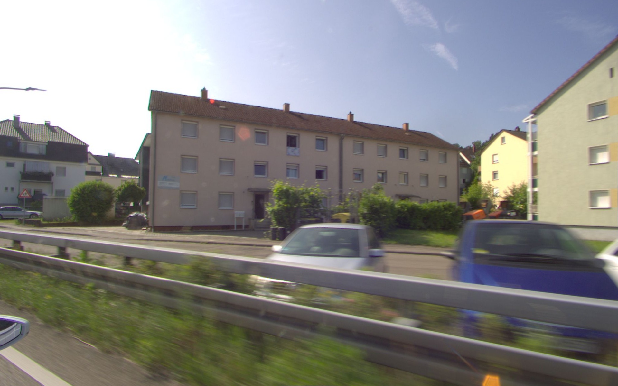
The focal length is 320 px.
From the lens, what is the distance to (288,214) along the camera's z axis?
17.8 m

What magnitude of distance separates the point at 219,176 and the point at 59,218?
1930cm

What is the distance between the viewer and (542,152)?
862 inches

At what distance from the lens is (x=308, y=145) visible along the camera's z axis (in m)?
28.7

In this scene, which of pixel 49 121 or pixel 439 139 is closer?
pixel 439 139

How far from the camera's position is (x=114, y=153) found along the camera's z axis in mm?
75494

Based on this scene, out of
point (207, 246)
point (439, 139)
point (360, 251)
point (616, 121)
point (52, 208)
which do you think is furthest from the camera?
point (439, 139)

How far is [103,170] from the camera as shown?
69.3m

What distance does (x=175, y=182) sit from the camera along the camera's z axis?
78.2 feet

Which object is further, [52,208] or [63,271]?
[52,208]

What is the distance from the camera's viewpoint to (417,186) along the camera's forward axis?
34.1m

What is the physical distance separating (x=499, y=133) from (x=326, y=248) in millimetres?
58237

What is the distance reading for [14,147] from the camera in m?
42.9

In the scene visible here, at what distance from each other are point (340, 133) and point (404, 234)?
13.4m

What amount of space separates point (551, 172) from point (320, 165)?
17.2 meters

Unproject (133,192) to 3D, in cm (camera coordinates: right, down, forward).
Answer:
(-2104, -77, 3776)

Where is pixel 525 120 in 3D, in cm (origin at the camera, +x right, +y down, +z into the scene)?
(1654, -579, 2422)

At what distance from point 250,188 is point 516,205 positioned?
83.8ft

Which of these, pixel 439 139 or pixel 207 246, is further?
pixel 439 139

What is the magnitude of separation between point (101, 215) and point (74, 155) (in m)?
22.8

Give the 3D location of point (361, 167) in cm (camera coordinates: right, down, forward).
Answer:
(515, -294, 3106)

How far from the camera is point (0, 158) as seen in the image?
4187 centimetres

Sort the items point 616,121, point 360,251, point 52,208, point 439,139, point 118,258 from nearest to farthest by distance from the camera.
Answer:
point 118,258 < point 360,251 < point 616,121 < point 52,208 < point 439,139
